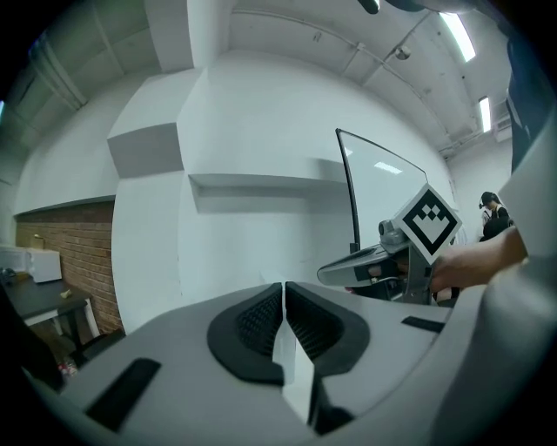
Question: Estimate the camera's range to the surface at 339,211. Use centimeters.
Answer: 84 centimeters

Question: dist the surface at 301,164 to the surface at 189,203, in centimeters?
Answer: 58 centimeters

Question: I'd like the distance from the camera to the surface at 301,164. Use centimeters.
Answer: 64 centimeters

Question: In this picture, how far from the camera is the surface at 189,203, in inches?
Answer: 21 inches

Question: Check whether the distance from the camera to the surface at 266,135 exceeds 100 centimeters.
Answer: nope

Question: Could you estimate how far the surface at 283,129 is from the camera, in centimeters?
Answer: 65 centimeters

